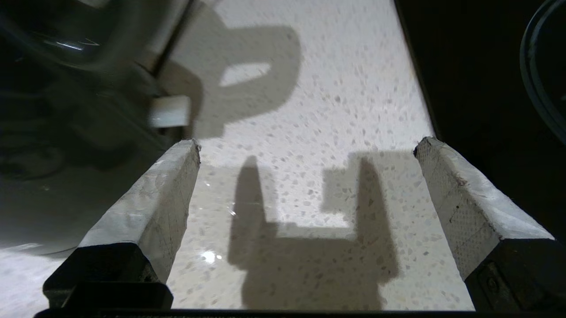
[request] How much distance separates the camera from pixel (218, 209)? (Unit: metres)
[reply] 0.182m.
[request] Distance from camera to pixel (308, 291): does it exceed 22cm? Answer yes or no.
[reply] No.
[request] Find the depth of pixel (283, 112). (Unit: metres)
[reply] 0.204m.
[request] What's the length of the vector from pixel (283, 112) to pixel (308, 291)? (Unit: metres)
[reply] 0.117m.
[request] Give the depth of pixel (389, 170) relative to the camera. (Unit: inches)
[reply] 7.0in.
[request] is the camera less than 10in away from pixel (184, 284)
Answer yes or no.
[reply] Yes.
